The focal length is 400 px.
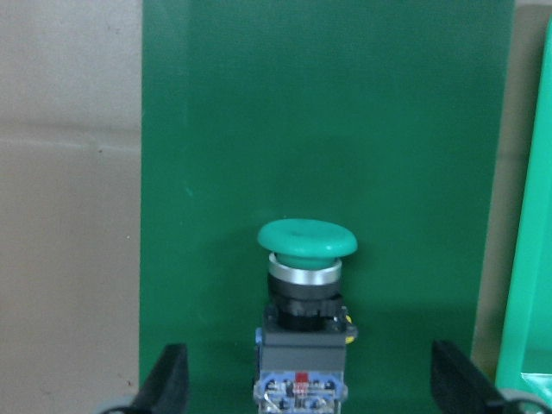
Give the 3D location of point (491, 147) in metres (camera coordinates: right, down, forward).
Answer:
(0.087, -0.023, 0.164)

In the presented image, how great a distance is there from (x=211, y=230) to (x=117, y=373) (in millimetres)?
149

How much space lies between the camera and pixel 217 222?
0.166 metres

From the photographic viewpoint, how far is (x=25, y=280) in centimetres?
24.2

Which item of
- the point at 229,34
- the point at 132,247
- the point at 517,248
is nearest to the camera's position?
the point at 229,34

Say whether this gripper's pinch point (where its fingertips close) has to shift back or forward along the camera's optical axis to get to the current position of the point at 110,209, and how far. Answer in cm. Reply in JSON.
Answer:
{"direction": "forward", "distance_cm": 7.7}

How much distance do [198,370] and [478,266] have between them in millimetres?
130

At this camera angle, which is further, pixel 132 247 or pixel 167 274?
pixel 132 247

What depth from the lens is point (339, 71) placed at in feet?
0.519

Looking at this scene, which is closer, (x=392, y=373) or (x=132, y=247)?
(x=392, y=373)

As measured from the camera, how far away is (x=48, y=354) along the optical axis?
0.249m

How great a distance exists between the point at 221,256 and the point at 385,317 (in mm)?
76

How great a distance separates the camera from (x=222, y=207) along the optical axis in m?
0.165

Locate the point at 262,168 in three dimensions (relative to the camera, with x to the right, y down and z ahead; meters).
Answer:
(-0.008, -0.015, 0.163)

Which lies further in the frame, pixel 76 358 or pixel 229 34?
pixel 76 358

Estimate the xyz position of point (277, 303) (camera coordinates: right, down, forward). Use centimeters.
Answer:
(-0.1, 3.7, 14.8)

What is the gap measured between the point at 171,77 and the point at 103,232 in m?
0.123

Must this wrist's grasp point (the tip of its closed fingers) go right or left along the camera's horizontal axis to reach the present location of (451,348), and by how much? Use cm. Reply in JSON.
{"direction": "right", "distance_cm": 4.8}

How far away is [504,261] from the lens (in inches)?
9.61

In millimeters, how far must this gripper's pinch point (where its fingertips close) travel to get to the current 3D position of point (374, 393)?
45

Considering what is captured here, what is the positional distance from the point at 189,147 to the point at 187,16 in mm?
50

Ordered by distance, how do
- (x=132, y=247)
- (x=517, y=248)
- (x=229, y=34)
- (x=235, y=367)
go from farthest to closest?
(x=132, y=247) → (x=517, y=248) → (x=235, y=367) → (x=229, y=34)

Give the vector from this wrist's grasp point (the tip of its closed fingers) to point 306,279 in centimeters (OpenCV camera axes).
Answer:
(-0.2, -3.3, -1.6)

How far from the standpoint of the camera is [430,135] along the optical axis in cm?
16.3

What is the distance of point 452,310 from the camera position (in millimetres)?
175

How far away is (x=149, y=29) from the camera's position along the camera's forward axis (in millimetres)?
153

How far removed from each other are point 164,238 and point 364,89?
0.334ft
